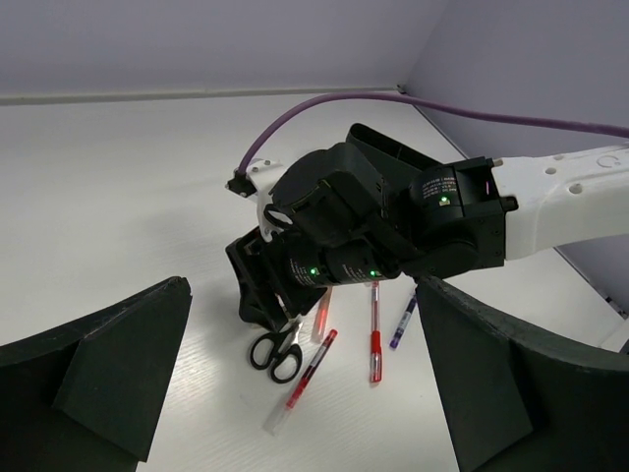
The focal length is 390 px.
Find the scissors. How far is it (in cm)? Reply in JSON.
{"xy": [285, 346], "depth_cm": 44.1}
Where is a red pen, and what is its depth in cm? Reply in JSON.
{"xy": [376, 348], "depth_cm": 47.1}
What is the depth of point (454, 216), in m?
0.259
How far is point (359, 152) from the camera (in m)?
0.280
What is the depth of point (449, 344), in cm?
11.6
